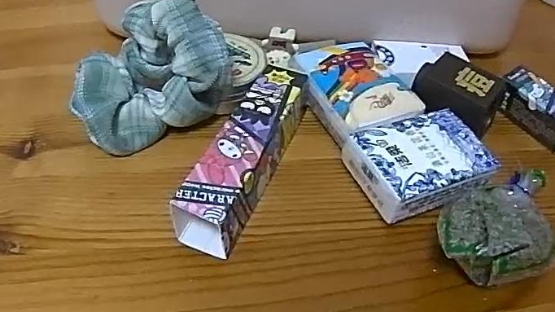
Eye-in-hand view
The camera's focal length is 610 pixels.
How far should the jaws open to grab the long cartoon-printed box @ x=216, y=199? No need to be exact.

roughly 0.03 m

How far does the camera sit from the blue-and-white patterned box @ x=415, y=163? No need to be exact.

roughly 0.27 m

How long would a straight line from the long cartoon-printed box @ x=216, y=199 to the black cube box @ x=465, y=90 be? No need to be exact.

roughly 0.15 m

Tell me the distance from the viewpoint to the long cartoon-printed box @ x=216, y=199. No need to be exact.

roughly 0.25 m

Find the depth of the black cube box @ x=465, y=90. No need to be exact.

roughly 0.29 m

